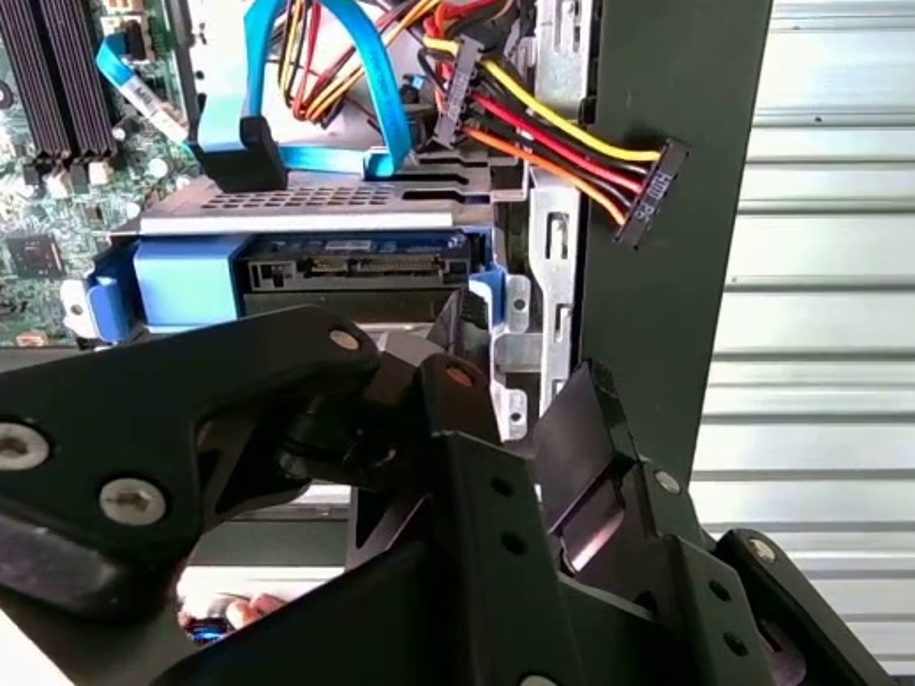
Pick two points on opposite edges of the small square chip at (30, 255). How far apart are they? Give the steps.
True span ≈ 2.3 cm
Edge pixels: (11, 255), (59, 255)
Apparent span = 59 − 11 = 48 px
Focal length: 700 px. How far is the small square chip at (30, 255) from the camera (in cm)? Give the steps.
Depth = focal length × true span ÷ apparent span = 700 × 2.3 ÷ 48 = 33.5 cm
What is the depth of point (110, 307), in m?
0.190
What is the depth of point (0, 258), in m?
0.332
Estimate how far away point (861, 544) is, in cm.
44.1
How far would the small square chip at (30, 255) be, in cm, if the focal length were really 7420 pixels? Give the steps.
Depth = focal length × true span ÷ apparent span = 7420 × 2.3 ÷ 48 = 355.5 cm
